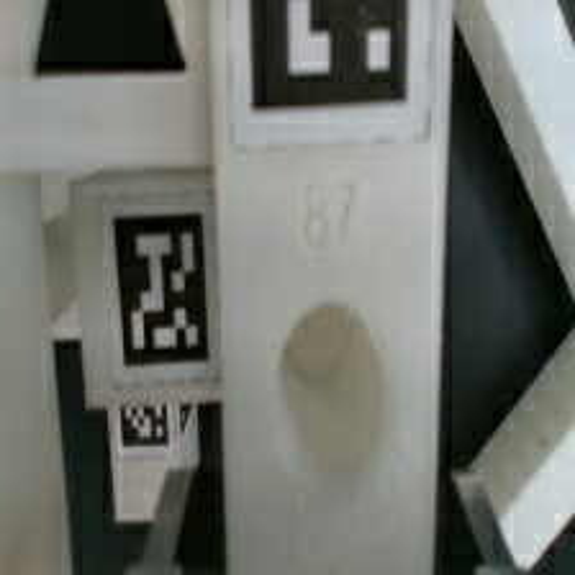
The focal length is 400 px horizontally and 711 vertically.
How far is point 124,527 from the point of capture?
0.693 feet

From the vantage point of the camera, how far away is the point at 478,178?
7.39 inches

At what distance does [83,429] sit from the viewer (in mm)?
204

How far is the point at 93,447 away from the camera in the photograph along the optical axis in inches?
8.08

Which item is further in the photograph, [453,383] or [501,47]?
[453,383]

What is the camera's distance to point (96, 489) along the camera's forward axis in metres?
0.208

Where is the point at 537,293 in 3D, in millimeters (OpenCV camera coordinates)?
(117, 3, 194)

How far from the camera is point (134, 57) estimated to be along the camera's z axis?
181mm

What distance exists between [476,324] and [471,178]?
4.0 centimetres

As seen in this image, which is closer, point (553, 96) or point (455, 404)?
point (553, 96)

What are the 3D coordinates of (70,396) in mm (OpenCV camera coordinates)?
(-109, 32, 201)

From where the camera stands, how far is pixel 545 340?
0.645ft

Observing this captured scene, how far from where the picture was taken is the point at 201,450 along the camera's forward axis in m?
0.202

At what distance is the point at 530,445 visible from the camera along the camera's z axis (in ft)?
0.601

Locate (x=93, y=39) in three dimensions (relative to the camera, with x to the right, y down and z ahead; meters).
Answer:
(-0.088, -0.061, 0.180)

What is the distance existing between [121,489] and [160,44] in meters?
0.109

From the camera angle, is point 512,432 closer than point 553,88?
No

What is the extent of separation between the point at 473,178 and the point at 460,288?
0.030m

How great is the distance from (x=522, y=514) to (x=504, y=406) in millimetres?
34

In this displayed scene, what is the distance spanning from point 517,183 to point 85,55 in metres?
0.198

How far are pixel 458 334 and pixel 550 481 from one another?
0.051 m
